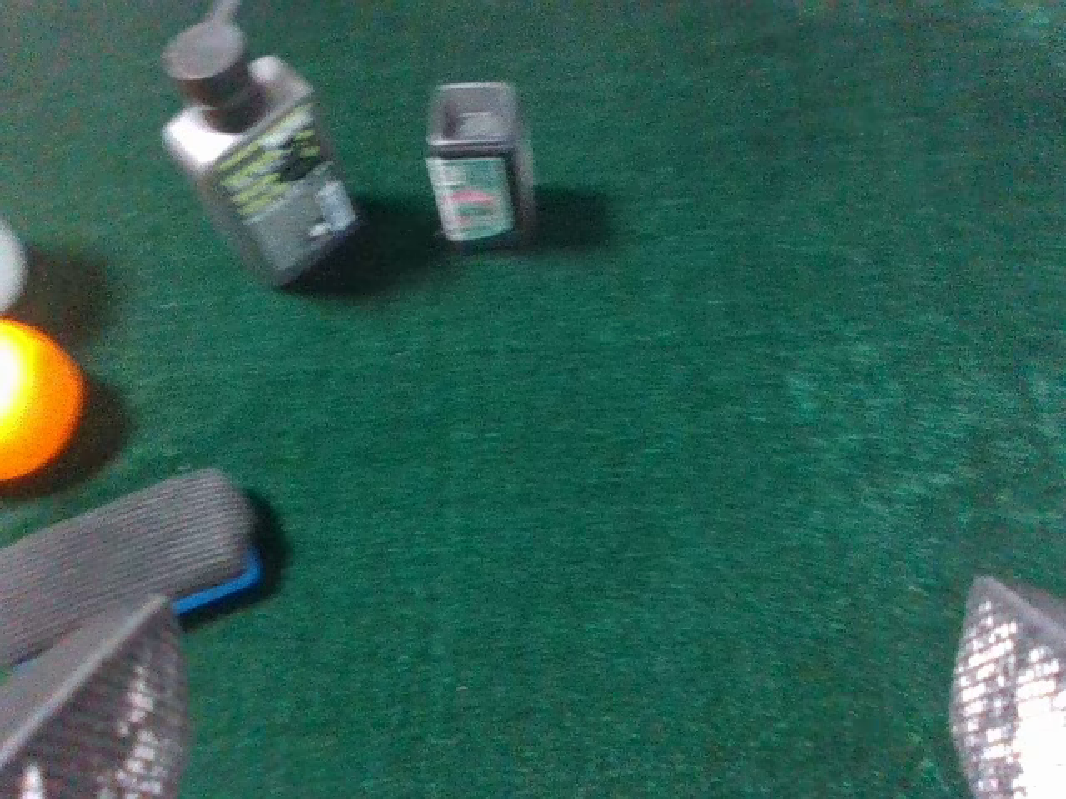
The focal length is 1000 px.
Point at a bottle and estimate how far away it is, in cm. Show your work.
Location: (250, 142)
Endpoints: (193, 184), (315, 106)
Size in the image = sqrt((315 - 193)**2 + (184 - 106)**2) = 145 px
Physical size ~ 6.7 cm
Distance = focal length * physical size / size in the image = 1000 * 6.7 / 145 = 46.2 cm
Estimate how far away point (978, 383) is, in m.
0.472
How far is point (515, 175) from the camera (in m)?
0.484
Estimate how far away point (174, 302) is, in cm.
53.8
